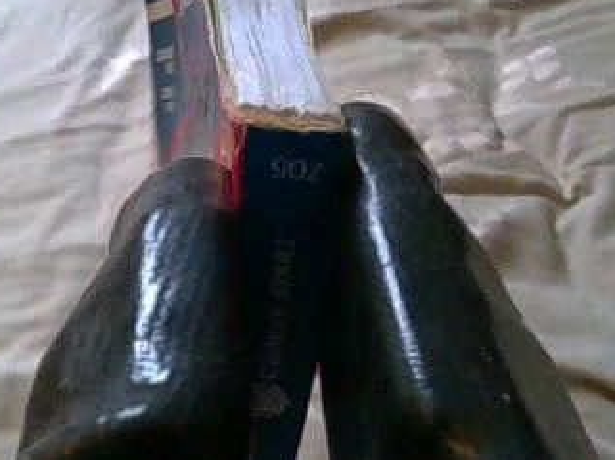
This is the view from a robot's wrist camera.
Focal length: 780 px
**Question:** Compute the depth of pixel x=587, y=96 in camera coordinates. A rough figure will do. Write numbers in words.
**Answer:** Fifty-two centimetres

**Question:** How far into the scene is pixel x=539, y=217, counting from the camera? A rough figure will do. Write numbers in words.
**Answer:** Forty-five centimetres

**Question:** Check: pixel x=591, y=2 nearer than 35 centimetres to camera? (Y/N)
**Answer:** N

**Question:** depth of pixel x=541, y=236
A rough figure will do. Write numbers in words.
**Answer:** Forty-four centimetres

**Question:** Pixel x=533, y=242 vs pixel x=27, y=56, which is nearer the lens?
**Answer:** Pixel x=533, y=242

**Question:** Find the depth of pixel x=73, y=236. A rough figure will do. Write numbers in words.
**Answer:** Fifty centimetres

